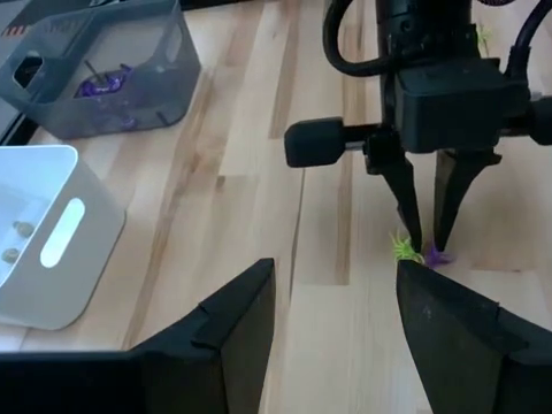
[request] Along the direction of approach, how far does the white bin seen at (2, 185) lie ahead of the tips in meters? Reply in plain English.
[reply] About 0.261 m, forward only.
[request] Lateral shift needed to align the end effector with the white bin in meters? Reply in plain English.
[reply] 0.315 m to the left to line up with the white bin.
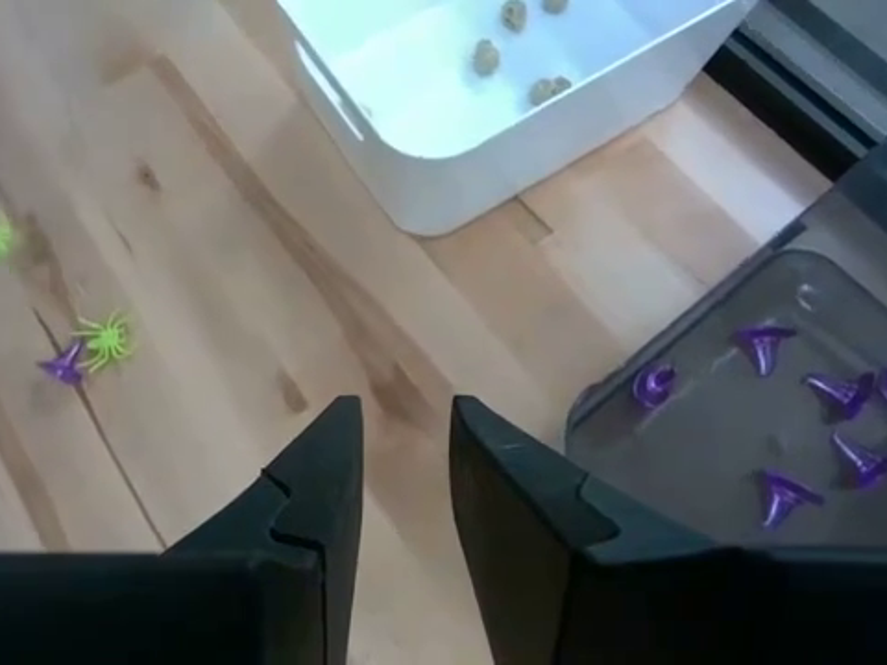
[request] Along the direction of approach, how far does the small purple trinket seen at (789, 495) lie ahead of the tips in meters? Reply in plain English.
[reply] About 0.108 m, forward only.
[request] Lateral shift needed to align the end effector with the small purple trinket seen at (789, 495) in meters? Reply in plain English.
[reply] 0.165 m to the right to line up with the small purple trinket seen at (789, 495).
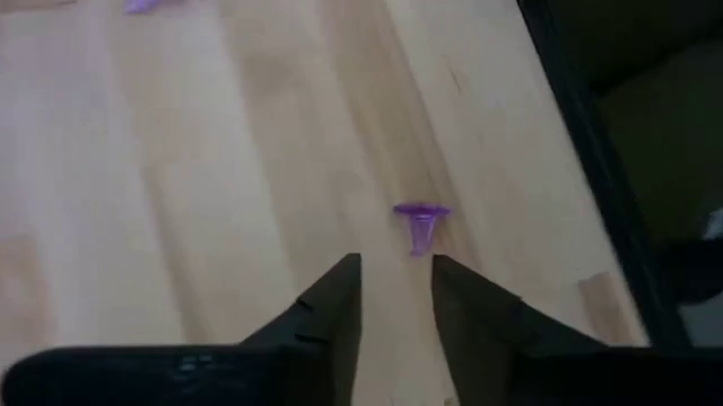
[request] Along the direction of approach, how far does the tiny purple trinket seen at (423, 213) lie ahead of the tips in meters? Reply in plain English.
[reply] About 0.051 m, forward only.
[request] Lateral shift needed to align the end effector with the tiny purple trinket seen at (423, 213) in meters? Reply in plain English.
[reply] 0.015 m to the right to line up with the tiny purple trinket seen at (423, 213).
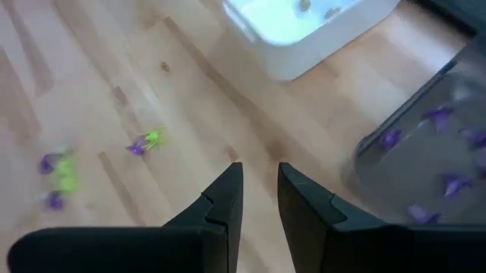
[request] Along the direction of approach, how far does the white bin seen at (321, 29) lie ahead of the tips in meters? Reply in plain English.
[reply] About 0.133 m, forward only.
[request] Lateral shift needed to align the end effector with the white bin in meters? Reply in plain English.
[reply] 0.058 m to the right to line up with the white bin.
